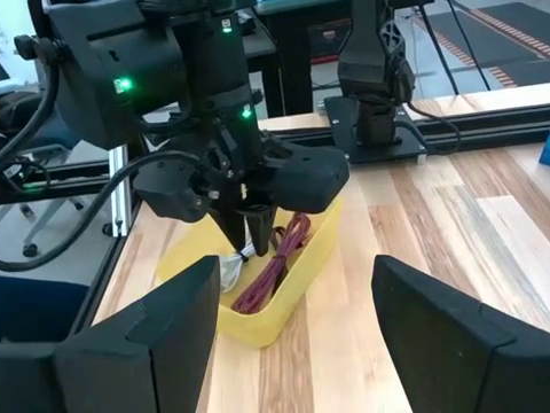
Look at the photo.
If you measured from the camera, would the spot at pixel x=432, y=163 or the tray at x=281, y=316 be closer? tray at x=281, y=316
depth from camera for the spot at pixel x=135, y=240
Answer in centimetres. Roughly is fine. 48
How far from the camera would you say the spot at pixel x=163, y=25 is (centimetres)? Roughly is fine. 21
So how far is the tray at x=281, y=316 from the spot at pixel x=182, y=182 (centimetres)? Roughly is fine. 16
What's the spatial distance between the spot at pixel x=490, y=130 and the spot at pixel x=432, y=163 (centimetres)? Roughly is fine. 10
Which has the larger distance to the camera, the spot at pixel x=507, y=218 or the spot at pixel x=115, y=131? spot at pixel x=507, y=218
